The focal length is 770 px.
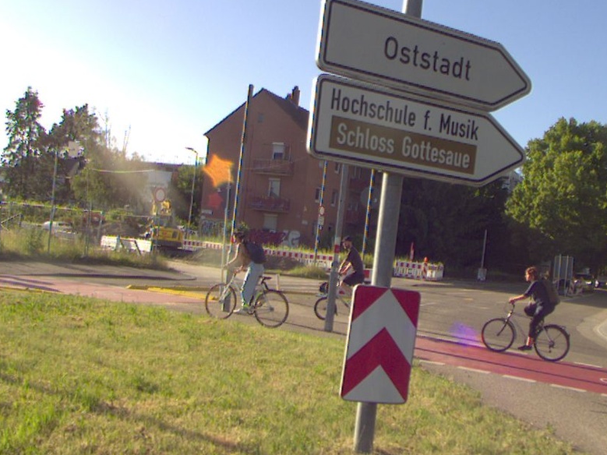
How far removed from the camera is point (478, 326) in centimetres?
2082

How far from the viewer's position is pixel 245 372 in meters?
8.25

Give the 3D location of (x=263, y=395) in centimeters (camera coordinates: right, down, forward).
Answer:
(-36, 150, 705)

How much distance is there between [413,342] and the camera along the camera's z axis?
17.1 feet

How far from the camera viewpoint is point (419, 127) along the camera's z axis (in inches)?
203

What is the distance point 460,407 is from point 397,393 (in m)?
2.59

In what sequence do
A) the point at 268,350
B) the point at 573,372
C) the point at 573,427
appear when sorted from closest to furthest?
the point at 573,427
the point at 268,350
the point at 573,372

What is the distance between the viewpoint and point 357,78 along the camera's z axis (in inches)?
194

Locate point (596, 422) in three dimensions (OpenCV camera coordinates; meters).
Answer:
(3.33, 2.14, 8.62)

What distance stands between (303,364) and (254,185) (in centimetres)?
5363

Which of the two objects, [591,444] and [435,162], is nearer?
[435,162]

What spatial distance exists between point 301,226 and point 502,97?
55099mm

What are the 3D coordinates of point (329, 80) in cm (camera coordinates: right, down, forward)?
(16, -87, 483)

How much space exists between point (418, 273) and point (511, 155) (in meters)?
45.8

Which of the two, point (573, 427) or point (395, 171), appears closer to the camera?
point (395, 171)

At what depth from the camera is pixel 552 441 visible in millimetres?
6469

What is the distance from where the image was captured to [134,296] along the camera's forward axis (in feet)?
58.5

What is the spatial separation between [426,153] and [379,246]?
57.4 m

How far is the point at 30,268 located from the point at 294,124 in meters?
40.6

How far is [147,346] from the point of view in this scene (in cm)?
919

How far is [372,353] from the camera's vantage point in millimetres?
5080

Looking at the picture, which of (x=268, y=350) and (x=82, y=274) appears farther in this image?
(x=82, y=274)

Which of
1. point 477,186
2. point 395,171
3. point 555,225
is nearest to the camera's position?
point 395,171
